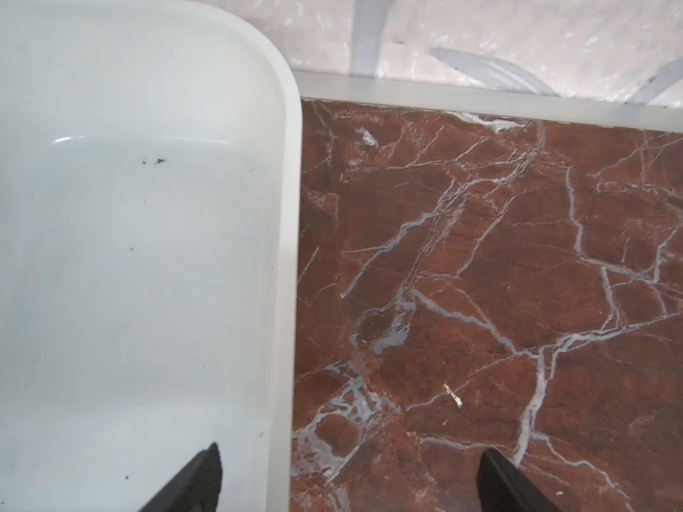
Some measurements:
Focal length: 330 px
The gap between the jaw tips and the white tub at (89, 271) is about 16 cm.
